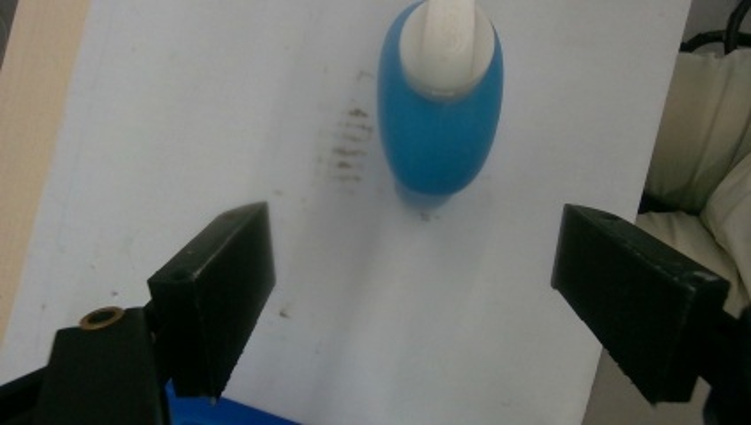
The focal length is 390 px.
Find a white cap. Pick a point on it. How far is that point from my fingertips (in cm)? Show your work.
Where the fingertips would meet: at (408, 238), depth: about 11.4 cm
White cap: at (447, 41), depth: about 12.5 cm
Forward = object depth - fingertip depth = 12.5 - 11.4 = 1.1 cm
Right of the fingertips: about 1.4 cm
Down from the fingertips: about -6.3 cm
Straight-line distance = sqrt(forward^2 + right^2 + down^2) = sqrt(1.1^2 + 1.4^2 + (-6.3)^2) = 6.5 cm
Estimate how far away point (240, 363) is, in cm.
32.7
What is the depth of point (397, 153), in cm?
16.2
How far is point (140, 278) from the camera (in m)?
0.34
